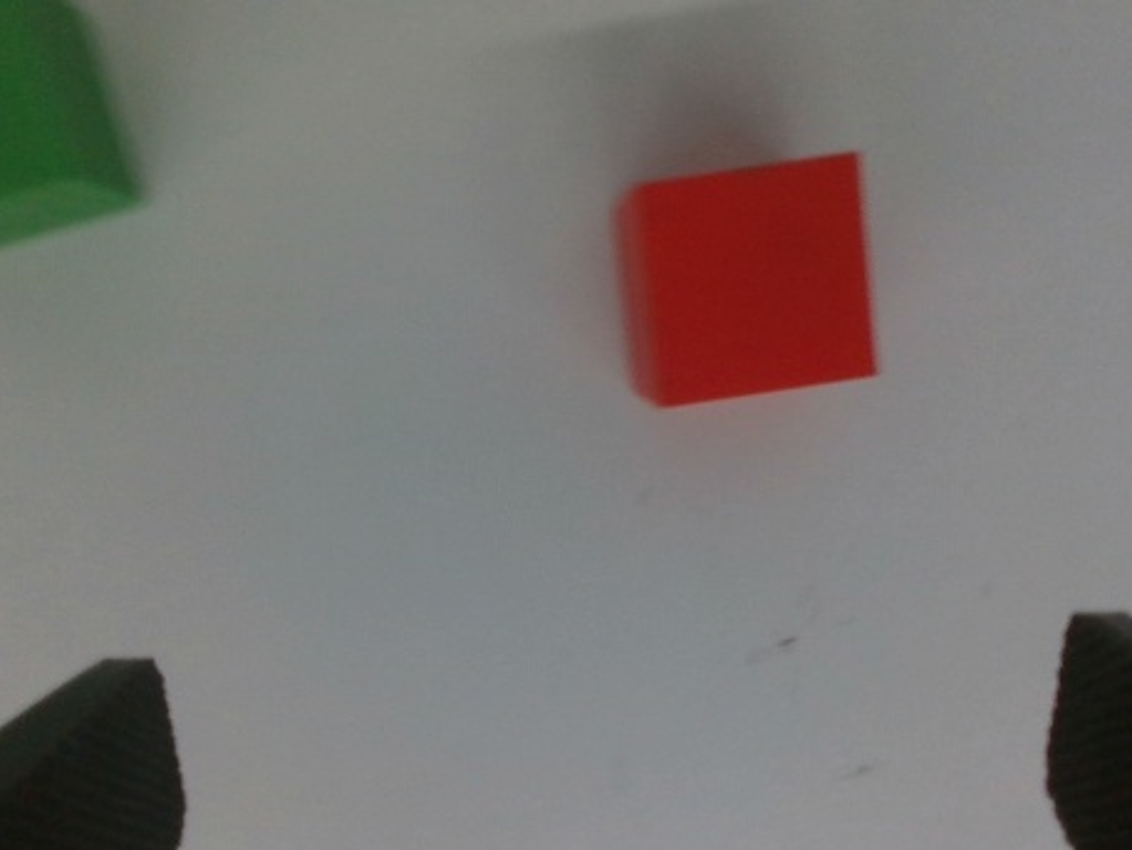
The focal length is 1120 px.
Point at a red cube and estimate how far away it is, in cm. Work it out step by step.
Position in the image: (751, 276)
Edges: (732, 170), (763, 393)
Size in pixels = sqrt((763 - 732)^2 + (393 - 170)^2) = 225 px
Physical size: about 4.9 cm
Distance = focal length * physical size / size in pixels = 1120 * 4.9 / 225 = 24.4 cm
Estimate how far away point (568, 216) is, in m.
0.285
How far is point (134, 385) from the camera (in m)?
0.285
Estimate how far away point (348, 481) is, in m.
0.290
